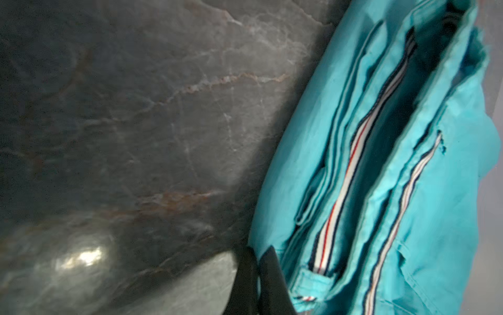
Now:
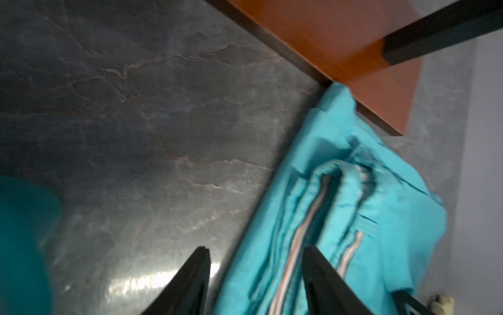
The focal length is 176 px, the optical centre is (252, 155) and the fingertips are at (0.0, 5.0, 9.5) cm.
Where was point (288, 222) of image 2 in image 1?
[355, 105]
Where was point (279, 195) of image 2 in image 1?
[346, 60]
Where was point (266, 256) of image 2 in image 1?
[321, 157]
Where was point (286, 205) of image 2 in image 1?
[356, 76]
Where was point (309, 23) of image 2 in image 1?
out of view
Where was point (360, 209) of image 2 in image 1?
[449, 97]
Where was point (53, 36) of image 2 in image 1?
out of view
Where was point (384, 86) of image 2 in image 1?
out of view
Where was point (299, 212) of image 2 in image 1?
[372, 90]
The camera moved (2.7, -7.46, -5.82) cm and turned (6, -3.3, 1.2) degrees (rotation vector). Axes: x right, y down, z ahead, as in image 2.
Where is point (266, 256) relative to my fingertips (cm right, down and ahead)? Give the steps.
Match in image 1: (321, 157)
Lens distortion: small, but non-square pixels can throw off triangulation
Estimated depth ≈ 15.6 cm
Right of the camera ≈ 1.2 cm
Down from the camera ≈ 8.4 cm
Offset = (right, down, depth) - fingertips = (1.2, 8.4, 15.6) - (0.0, 5.0, 9.5) = (1.2, 3.4, 6.1) cm
Between the fingers? no
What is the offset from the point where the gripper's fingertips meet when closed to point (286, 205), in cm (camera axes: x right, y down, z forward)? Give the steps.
Match in image 1: (356, 76)
Lens distortion: small
Without the rotation = (356, 76) rotated by (-6, 3.3, -1.2) degrees = (364, 93)
Disparity in y = 93 - 205 = -112 px
Pixels from centre = 93 - 155 = -62 px
Depth = (focal length · move down - pixels from centre · move ahead) / disparity = (176 · (-7.46) - (-62) · (-5.82)) / (-112) = (-1312.96 - 360.84) / (-112) = -1673.8 / (-112) = 14.9 cm
Right of the camera ≈ 2.9 cm
Down from the camera ≈ 4.0 cm
Offset = (right, down, depth) - fingertips = (2.9, 4.0, 14.9) - (0.0, 5.0, 9.5) = (2.9, -1.0, 5.4) cm
Between the fingers? no
